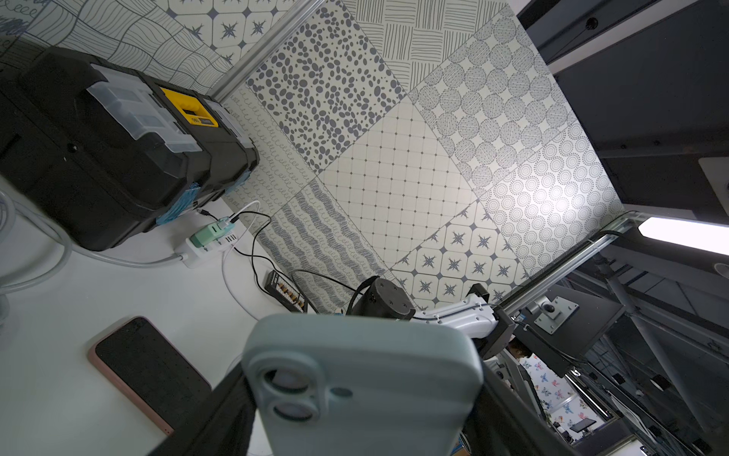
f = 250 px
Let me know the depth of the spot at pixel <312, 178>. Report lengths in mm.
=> 742mm
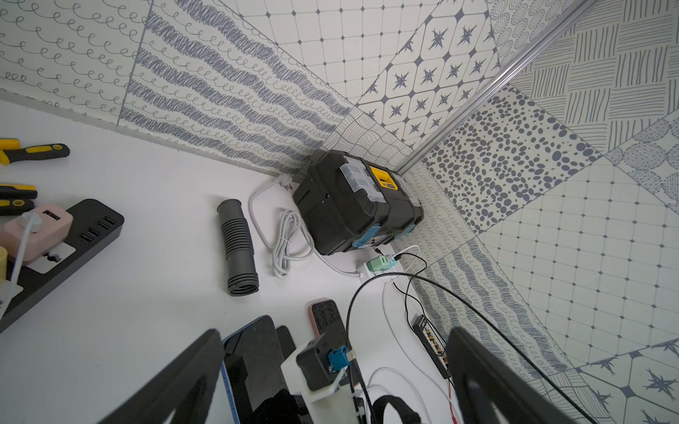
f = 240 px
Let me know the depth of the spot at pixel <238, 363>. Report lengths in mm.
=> 314mm
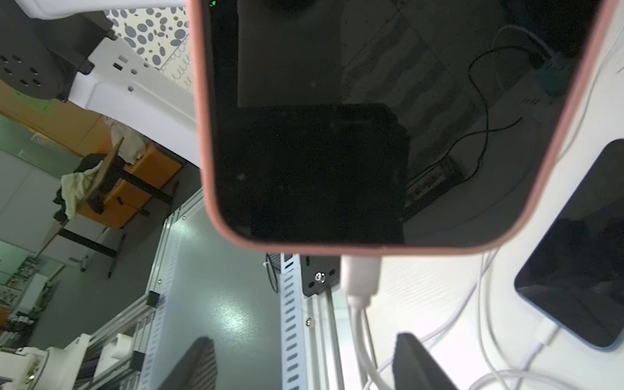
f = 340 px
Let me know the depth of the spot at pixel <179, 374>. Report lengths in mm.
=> 80mm
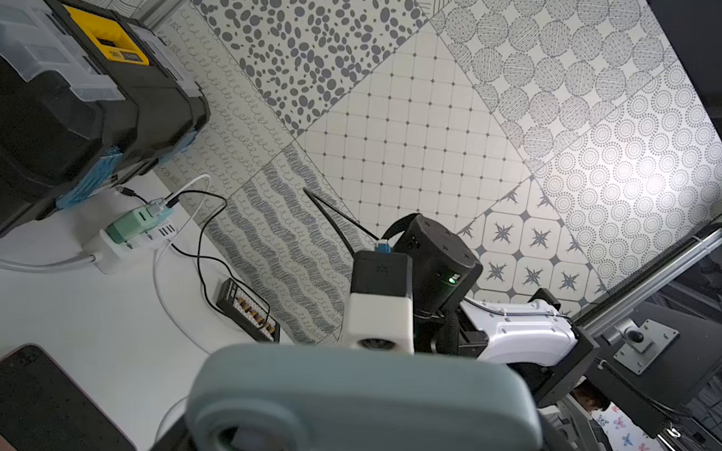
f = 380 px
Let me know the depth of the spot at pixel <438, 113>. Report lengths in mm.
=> 718mm
